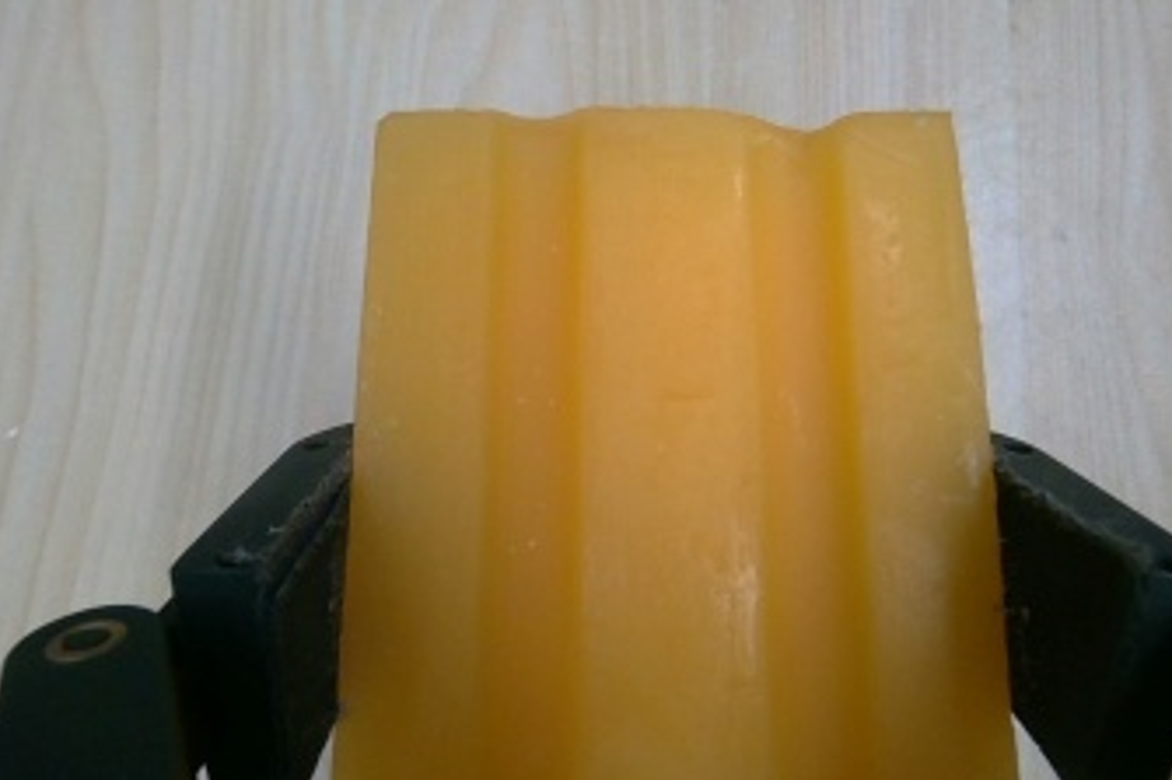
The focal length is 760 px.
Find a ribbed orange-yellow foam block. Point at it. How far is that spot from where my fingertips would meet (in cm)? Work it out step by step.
Where the fingertips would meet: at (652, 470), depth ≈ 11.4 cm
Ribbed orange-yellow foam block: at (673, 638), depth ≈ 7.4 cm
Forward = object depth − fingertip depth = 7.4 − 11.4 = -4.0 cm
Right of the fingertips ≈ -0.1 cm
Down from the fingertips ≈ 1.4 cm
Distance = √(forward² + right² + down²) = √((-4.0)² + (-0.1)² + 1.4²) = 4.2 cm
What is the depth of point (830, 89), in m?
0.20
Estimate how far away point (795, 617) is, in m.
0.07
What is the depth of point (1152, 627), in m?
0.06
